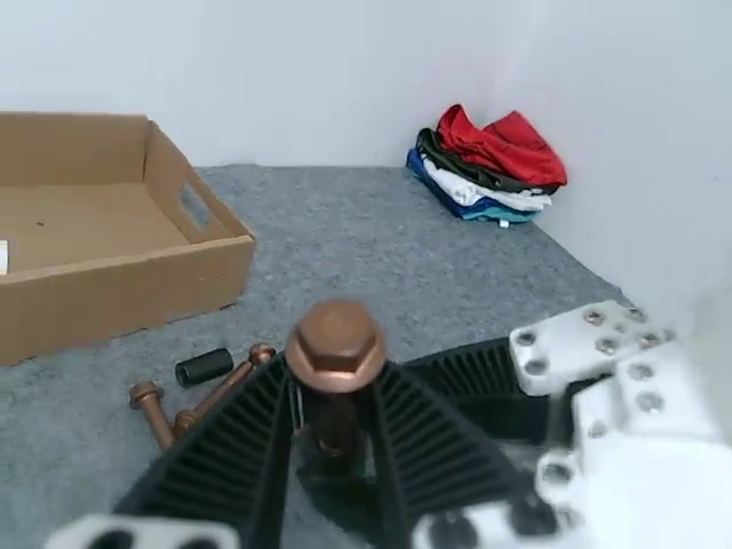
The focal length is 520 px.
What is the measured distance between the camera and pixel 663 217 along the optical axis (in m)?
0.66

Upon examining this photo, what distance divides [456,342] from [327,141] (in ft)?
1.07

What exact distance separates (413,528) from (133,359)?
12.23 inches

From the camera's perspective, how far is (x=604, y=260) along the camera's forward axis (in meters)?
0.73

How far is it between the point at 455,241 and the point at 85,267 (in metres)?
0.44

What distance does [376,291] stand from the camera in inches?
19.68

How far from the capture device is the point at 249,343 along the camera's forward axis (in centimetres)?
39.0

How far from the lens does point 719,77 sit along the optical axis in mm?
587

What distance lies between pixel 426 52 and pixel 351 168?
0.17 meters

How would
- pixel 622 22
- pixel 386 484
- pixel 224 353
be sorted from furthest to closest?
pixel 622 22 > pixel 224 353 > pixel 386 484

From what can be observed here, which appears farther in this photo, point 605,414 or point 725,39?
point 725,39

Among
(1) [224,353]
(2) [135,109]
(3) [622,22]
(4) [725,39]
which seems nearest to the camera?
(1) [224,353]

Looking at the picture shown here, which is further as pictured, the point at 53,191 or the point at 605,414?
the point at 53,191

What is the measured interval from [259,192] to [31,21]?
24.3 cm

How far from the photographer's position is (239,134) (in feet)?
1.90

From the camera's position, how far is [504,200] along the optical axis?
72.7cm

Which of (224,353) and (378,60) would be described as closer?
(224,353)

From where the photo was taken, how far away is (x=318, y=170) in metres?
0.66

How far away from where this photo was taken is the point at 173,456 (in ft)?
0.30

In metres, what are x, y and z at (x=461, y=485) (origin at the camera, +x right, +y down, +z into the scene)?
(0.016, 0.035, 0.085)

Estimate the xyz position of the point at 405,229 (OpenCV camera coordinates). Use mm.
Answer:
(50, -54, 617)

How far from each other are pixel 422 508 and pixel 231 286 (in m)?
0.33

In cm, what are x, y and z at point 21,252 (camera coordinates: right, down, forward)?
(-24.9, -1.6, 37.5)
